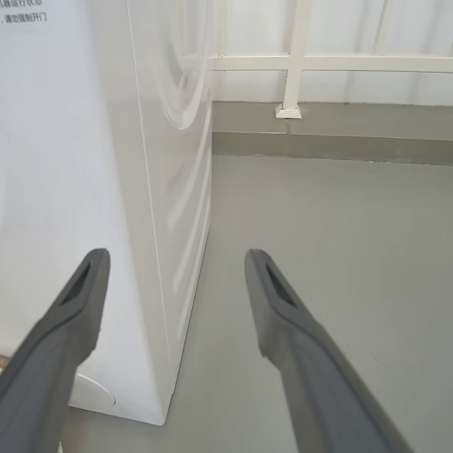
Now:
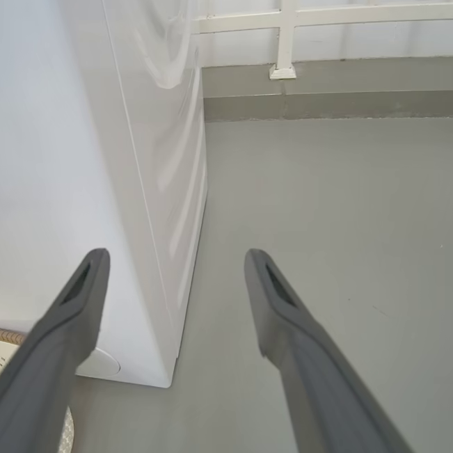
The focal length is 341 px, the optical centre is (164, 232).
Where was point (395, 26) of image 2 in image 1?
[398, 75]
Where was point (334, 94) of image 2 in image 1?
[337, 137]
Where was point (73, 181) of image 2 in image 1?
[90, 222]
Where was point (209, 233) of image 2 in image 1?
[210, 266]
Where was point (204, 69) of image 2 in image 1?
[214, 103]
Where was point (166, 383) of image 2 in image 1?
[160, 421]
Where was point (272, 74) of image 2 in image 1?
[278, 113]
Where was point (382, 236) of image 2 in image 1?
[381, 281]
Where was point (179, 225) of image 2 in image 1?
[184, 260]
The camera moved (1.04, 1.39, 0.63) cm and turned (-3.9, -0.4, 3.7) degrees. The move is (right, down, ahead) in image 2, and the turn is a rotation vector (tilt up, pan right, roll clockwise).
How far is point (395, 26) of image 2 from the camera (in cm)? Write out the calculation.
Match in image 1: (398, 75)
Lens distortion: too large to triangulate
Depth ≈ 101.3 cm
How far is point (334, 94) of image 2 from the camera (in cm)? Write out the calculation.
Match in image 1: (337, 137)
Lens distortion: small
With the camera's turn undone = (337, 137) rotated by (3.9, 0.4, -3.7) degrees = (337, 100)
Shift in y = 100 − 94 = 6 px, too small to triangulate
Depth ≈ 92.7 cm
